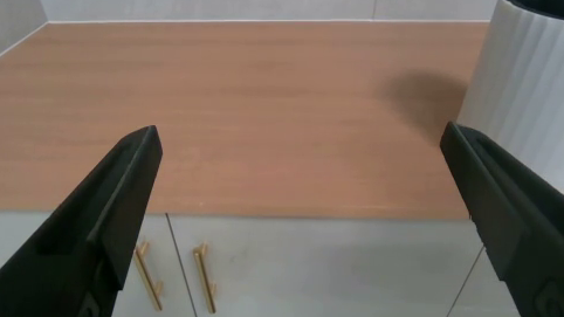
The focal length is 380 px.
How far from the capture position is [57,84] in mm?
636

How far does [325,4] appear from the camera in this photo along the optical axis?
0.854m

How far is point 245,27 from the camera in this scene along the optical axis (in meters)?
0.851

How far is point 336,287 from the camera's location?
0.542 meters

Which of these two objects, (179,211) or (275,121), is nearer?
(179,211)

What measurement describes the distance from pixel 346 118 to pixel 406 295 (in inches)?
10.63

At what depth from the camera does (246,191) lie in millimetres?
430

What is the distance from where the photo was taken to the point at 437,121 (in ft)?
1.777

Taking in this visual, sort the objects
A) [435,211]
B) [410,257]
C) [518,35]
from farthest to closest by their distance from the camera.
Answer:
[410,257], [435,211], [518,35]

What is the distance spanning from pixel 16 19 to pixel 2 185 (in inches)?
19.98

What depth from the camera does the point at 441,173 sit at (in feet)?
1.485

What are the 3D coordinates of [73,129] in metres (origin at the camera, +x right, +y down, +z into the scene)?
(-0.295, -0.041, 0.528)

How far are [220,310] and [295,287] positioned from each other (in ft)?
0.464

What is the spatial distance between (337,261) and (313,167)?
0.132m

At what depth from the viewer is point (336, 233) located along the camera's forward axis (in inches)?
17.91

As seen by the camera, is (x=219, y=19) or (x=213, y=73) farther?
(x=219, y=19)

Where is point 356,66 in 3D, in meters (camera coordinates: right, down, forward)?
(0.134, -0.167, 0.689)
